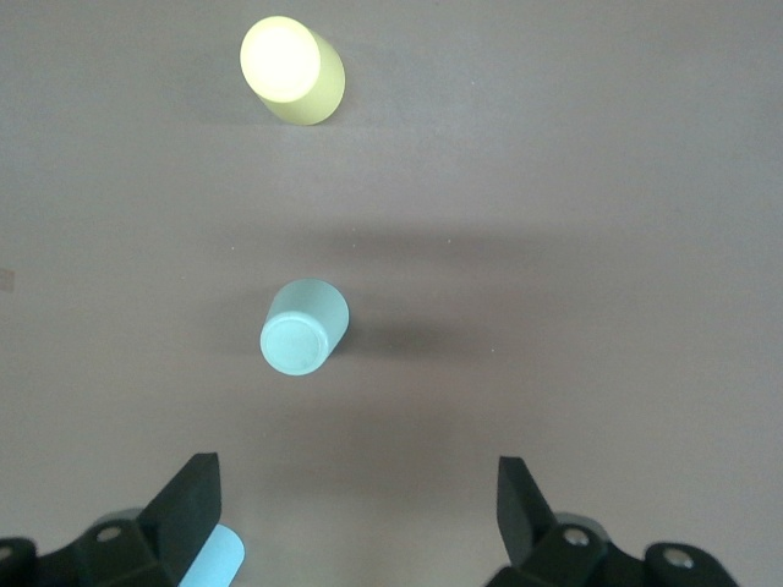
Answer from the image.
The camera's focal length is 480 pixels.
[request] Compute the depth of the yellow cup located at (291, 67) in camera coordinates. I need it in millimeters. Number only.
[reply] 333
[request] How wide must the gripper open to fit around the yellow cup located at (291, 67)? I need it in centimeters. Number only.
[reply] 6.2
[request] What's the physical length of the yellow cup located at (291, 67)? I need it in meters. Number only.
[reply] 0.092
